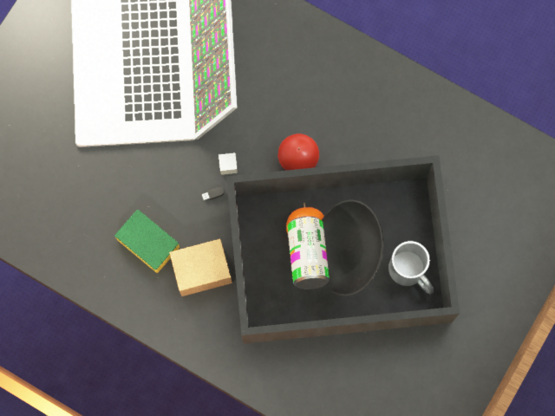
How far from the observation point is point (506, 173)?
2.74 meters

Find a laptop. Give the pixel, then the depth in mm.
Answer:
[151,69], 2780 mm

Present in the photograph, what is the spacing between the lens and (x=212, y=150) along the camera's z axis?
9.042 ft

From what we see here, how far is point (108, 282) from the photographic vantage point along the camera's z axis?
2.70 meters

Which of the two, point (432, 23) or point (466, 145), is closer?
point (466, 145)

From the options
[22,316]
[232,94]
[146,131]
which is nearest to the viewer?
[232,94]

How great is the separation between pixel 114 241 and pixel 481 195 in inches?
28.33

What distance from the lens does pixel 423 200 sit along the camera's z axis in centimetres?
272.9

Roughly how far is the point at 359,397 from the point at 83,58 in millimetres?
859

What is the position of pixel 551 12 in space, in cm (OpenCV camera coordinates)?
(71.9, -51.4, 369.2)

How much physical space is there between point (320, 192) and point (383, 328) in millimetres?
293

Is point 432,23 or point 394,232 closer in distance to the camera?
point 394,232

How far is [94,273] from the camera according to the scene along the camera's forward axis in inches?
106.42

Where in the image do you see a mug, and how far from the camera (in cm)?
(410, 265), 269.7 cm

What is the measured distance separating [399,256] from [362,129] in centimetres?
26.4

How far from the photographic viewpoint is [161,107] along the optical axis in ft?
9.06

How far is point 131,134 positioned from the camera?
2.75 metres

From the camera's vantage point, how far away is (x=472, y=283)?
2.70 m

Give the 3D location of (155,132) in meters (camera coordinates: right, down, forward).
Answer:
(-0.239, -0.149, 2.752)
